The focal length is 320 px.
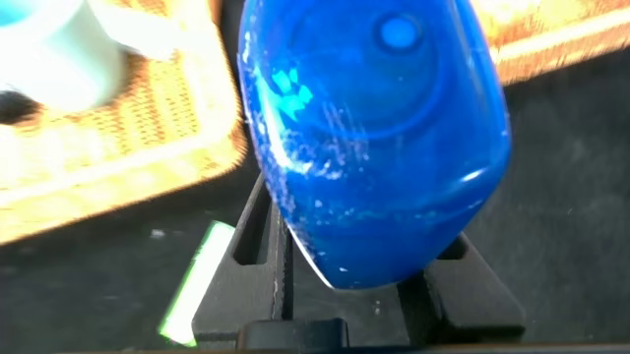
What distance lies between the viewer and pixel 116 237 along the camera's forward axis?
9.46 inches

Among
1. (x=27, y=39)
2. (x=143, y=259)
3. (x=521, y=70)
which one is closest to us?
(x=27, y=39)

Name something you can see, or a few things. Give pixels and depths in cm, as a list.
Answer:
- pale blue cup [59, 59]: 19.6 cm

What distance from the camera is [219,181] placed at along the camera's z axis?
0.857ft

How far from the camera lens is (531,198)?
28.3 cm

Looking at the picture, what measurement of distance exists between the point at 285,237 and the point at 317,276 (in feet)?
0.548

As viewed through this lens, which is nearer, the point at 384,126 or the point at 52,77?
the point at 384,126

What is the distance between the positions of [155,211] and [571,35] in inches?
15.35

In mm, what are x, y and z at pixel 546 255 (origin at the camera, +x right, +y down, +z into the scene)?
(202, 67, 267)

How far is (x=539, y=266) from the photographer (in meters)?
0.263

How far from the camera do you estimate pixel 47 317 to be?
219 millimetres

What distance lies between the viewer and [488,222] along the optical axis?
0.891 feet

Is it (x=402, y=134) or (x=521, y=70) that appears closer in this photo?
(x=402, y=134)

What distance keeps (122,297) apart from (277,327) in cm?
21.6

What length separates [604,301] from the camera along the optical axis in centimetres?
25.9

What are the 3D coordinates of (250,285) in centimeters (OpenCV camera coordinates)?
(-1.4, 2.6, 7.5)

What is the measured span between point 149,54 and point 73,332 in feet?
0.738

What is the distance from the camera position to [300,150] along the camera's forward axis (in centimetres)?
5.1
